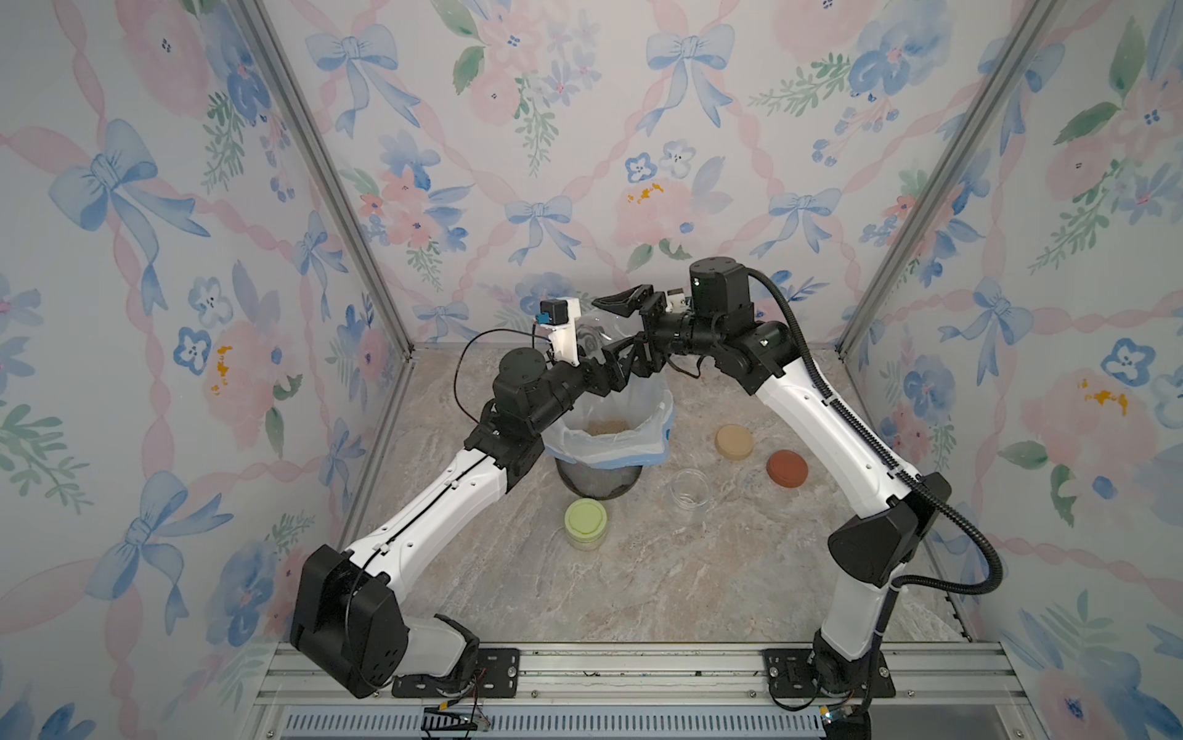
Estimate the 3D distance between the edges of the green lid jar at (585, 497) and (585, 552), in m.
0.101
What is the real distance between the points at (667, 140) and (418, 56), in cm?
45.4
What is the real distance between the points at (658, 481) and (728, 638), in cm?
31.8
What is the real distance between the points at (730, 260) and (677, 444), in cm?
55.2
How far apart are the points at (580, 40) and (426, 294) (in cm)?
64.6
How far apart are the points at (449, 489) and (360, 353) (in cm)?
71.0
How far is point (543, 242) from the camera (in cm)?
103.6
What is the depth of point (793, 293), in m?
1.145
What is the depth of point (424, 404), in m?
1.118
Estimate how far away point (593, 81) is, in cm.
79.9
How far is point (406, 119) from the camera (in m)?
0.839
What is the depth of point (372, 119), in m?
0.836
